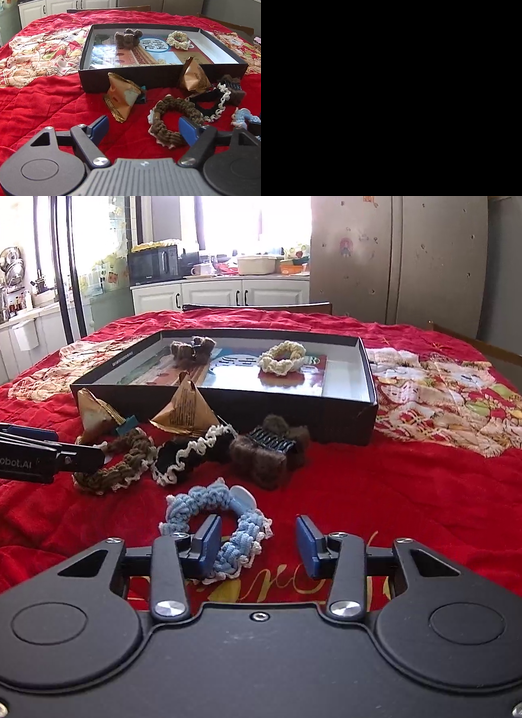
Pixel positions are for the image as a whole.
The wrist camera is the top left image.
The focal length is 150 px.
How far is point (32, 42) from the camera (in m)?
0.333
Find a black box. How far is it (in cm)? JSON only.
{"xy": [163, 77], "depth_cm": 22.3}
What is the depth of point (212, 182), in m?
0.043
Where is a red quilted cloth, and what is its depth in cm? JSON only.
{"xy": [46, 105], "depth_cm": 18.0}
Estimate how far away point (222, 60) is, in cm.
33.3
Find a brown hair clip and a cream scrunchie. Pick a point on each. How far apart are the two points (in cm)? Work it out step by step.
Brown hair clip: at (127, 36), depth ≈ 30.3 cm
Cream scrunchie: at (177, 38), depth ≈ 37.4 cm
Gap across the image ≈ 12.1 cm
Depth gap = 37.4 - 30.3 = 7.1 cm
Straight-line distance = sqrt(gap across the image^2 + depth gap^2) = sqrt(12.1^2 + 7.1^2) = 14.0 cm
